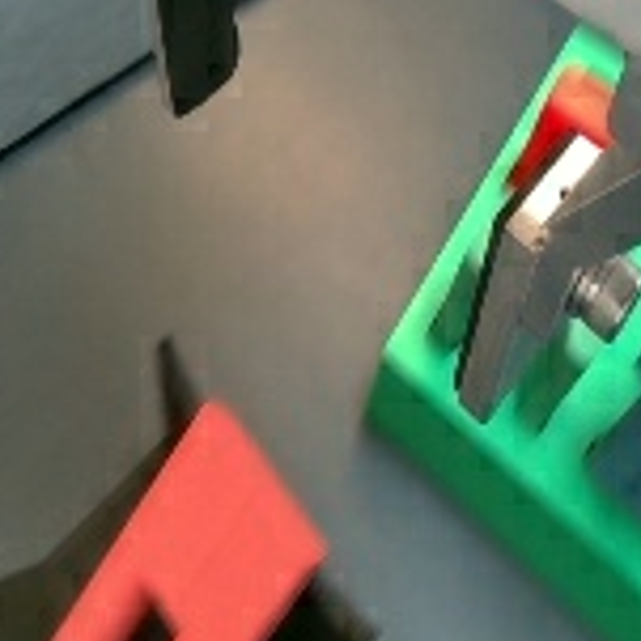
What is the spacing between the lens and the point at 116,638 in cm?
25.6

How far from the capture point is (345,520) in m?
0.33

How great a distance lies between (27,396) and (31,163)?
0.11 meters

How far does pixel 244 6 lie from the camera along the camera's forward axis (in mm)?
461

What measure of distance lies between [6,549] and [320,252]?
0.662 feet

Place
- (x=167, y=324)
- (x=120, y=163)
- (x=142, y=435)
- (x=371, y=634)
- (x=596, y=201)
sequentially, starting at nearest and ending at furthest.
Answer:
(x=596, y=201) < (x=371, y=634) < (x=142, y=435) < (x=167, y=324) < (x=120, y=163)

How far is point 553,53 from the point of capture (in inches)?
19.17

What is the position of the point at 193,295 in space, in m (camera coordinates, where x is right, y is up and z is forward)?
(-0.070, 0.010, 0.363)

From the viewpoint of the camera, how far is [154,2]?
15.0 centimetres

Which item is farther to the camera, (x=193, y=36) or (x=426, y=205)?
(x=426, y=205)

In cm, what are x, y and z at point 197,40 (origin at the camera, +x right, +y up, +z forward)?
(-3.0, 5.1, 15.9)

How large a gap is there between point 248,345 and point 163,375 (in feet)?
0.28

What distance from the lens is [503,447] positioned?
0.30m

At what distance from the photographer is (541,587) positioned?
1.070 ft

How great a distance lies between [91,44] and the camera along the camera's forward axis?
398mm

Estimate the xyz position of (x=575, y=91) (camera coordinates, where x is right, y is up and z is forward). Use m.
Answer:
(0.121, 0.082, 0.321)

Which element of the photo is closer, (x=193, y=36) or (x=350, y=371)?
(x=193, y=36)

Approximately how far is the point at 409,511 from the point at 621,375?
113mm

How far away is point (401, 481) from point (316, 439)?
4.6 cm

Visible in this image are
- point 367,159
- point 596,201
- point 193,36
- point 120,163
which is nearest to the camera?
point 596,201

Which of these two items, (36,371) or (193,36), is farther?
(36,371)

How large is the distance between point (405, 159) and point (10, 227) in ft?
0.78

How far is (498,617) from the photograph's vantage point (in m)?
0.32
